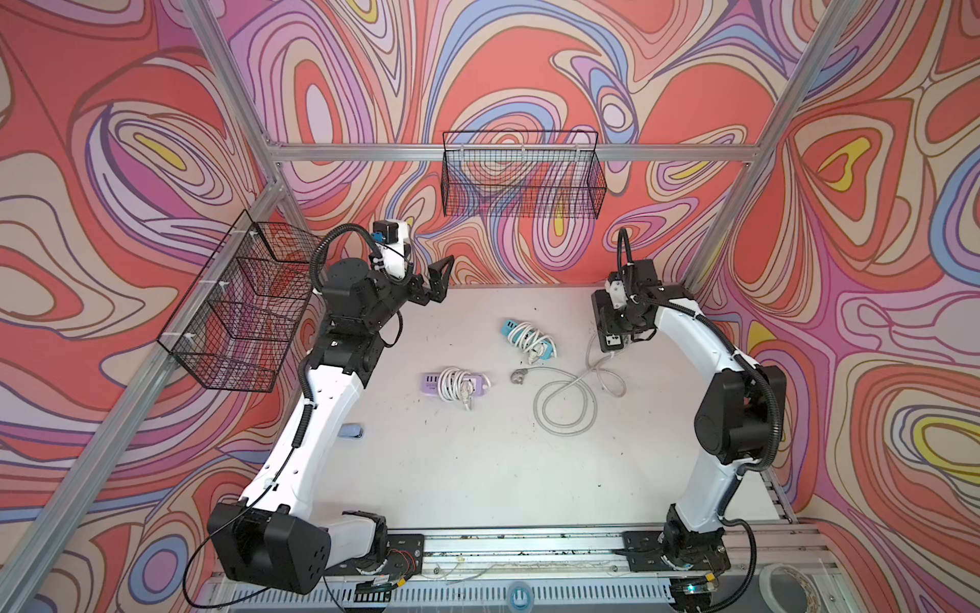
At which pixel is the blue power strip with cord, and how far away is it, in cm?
(538, 347), 99.7 cm
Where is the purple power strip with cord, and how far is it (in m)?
(454, 384), 0.920 m
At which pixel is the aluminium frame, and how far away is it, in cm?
(753, 152), 91.0 cm
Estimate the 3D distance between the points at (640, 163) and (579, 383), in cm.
59.1
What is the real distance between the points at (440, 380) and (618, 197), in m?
0.689
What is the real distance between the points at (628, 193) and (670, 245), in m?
0.250
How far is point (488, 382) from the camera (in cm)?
92.0
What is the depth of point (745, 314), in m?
0.983
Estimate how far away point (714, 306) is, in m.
1.139
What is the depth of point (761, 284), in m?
0.924
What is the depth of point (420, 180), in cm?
98.5
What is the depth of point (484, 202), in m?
1.042
